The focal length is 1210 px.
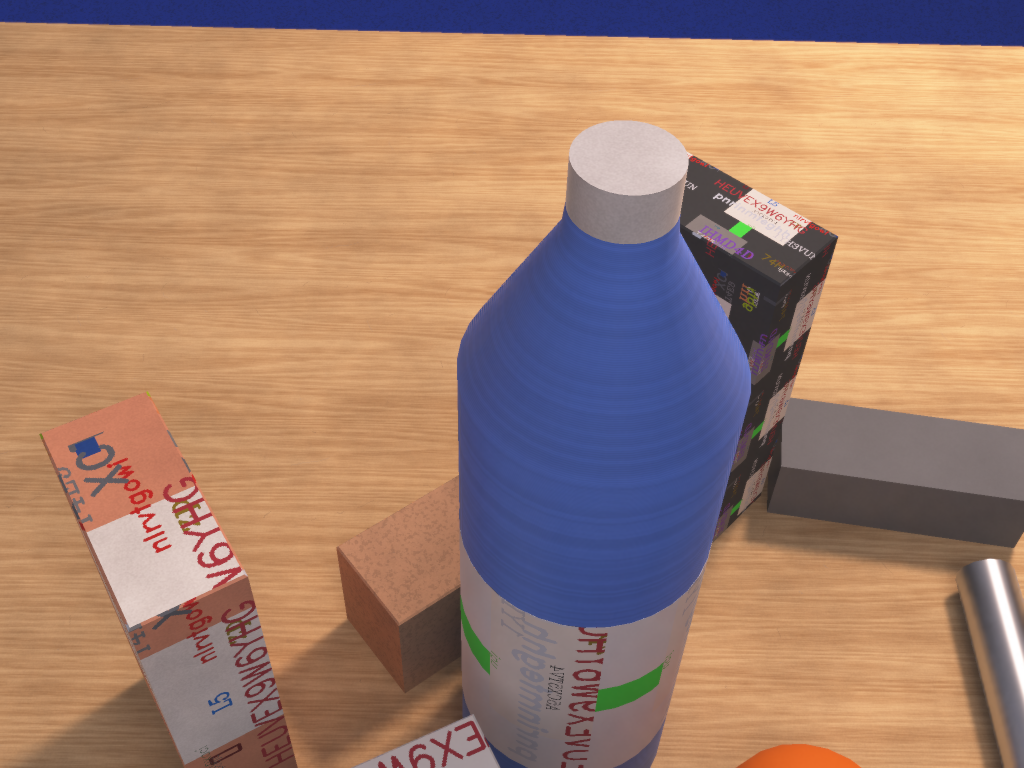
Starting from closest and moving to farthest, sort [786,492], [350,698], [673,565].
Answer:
[673,565]
[350,698]
[786,492]

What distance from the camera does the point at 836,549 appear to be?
600 millimetres

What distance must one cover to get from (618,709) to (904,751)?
16.6 cm

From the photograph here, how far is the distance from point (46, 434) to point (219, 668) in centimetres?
9.9

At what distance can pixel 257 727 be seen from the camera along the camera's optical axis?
17.61 inches

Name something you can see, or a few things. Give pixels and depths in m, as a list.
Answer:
- box (173,586): 0.376 m
- bottle (593,464): 0.333 m

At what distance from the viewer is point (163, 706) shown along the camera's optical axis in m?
0.40

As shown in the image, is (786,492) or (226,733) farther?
(786,492)

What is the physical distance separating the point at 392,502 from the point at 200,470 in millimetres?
101

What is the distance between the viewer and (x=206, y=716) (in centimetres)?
42.3

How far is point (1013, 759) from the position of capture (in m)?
0.51

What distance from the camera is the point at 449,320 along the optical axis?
0.70m

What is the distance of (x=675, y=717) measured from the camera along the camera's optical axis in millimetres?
540

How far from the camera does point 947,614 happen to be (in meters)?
0.58

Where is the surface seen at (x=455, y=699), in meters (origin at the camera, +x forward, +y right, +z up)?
(0.543, -0.025, -0.141)

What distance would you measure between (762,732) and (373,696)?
0.568ft

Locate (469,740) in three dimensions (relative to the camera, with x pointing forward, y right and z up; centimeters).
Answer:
(43.8, -1.5, -12.9)

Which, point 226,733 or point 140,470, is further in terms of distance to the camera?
point 226,733
